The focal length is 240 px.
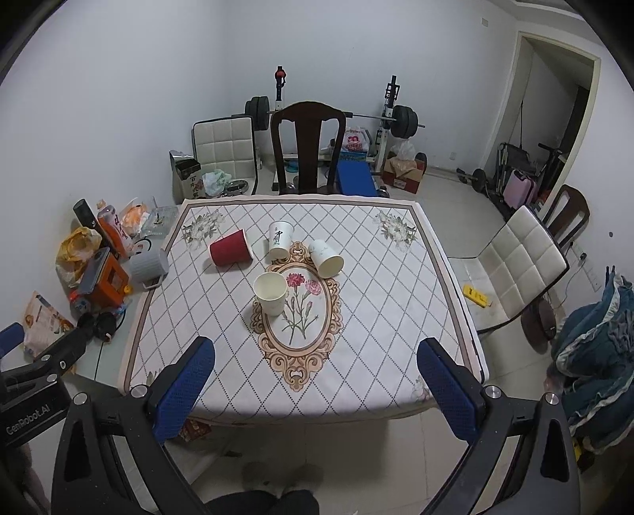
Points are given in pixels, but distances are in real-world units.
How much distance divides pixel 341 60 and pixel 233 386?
2.470m

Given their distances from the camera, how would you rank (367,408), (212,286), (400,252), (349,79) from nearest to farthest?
(367,408) → (212,286) → (400,252) → (349,79)

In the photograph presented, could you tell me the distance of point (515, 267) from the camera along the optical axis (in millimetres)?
855

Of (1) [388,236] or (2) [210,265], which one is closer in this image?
(2) [210,265]

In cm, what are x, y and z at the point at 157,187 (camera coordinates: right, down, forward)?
(-77.4, -40.1, 98.0)

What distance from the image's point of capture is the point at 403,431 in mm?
964

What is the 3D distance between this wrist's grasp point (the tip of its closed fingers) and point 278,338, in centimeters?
42.3

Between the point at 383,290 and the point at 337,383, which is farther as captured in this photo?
the point at 383,290

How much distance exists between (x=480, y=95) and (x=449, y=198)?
4.431 feet

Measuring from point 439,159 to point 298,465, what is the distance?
3.168m

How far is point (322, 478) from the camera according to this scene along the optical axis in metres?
0.814

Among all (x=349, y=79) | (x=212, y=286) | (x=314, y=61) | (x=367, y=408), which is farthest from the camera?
(x=349, y=79)

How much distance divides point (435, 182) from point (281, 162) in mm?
1999

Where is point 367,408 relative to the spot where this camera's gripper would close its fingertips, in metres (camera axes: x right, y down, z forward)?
(0.109, 0.251, 0.310)

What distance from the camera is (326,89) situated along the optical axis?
1852 millimetres

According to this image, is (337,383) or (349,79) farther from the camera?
(349,79)

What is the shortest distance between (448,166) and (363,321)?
2878 mm

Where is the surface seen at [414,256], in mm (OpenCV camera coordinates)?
(303, -38, 702)

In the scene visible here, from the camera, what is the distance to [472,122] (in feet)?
6.577

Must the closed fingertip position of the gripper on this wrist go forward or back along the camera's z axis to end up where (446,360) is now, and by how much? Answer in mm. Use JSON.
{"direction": "back", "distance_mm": 41}

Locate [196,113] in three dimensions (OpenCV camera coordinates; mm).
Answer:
(-781, -1030, 1233)

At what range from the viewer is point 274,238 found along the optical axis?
2.108 ft

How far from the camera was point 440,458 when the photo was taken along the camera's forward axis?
845 mm

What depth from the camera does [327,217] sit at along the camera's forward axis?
31.12 inches

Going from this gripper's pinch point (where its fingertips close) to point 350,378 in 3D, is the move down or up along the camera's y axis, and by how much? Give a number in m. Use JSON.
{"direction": "down", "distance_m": 0.194}

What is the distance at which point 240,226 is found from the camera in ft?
2.462

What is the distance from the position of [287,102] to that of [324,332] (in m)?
2.250
